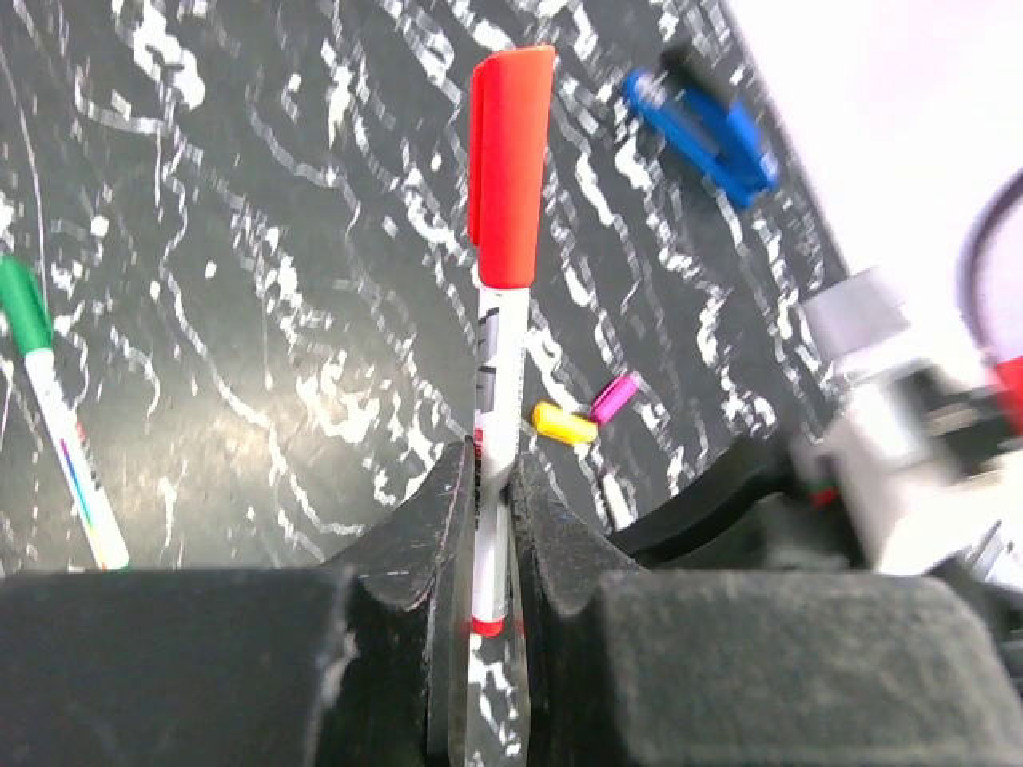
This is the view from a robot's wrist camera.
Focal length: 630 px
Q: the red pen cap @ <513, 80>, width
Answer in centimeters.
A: 1.3cm
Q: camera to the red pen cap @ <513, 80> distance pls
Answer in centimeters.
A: 10.1cm
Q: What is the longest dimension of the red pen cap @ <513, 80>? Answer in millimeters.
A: 40mm
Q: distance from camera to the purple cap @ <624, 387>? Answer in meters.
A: 0.408m
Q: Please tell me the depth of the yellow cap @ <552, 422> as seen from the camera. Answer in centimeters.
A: 37.3cm
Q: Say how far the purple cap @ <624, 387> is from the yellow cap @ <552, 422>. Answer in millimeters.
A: 64mm
